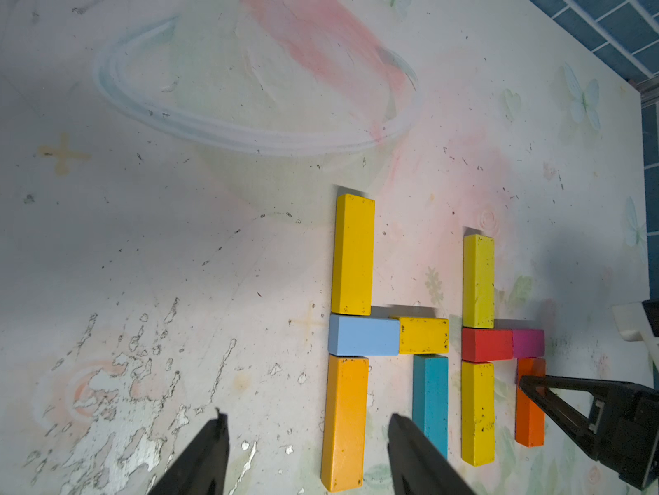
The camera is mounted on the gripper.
Prompt: Which one is more in the foreground, the spot at pixel (368, 428) or the spot at pixel (462, 279)?
a) the spot at pixel (368, 428)
b) the spot at pixel (462, 279)
Response: a) the spot at pixel (368, 428)

Prompt: Report the depth value at the spot at pixel (128, 301).
a) 5 centimeters
b) 16 centimeters
c) 9 centimeters
Response: b) 16 centimeters

Prompt: depth of the spot at pixel (142, 451)
a) 10 centimeters
b) 6 centimeters
c) 16 centimeters
Response: c) 16 centimeters

Prompt: Which object lies further away from the lens, the spot at pixel (40, 454) or the teal block at (431, 402)?
a) the spot at pixel (40, 454)
b) the teal block at (431, 402)
Response: b) the teal block at (431, 402)

Prompt: is the camera less than 22 centimeters away from the spot at pixel (547, 273)
a) No
b) Yes
Response: a) No

Prompt: What's the depth of the spot at pixel (335, 392) in this frame?
a) 42 centimeters
b) 21 centimeters
c) 83 centimeters
Response: b) 21 centimeters

Prompt: Find the real distance, not the image one, between the spot at pixel (547, 273) and the teal block at (431, 402).
a) 24 centimeters
b) 45 centimeters
Response: a) 24 centimeters

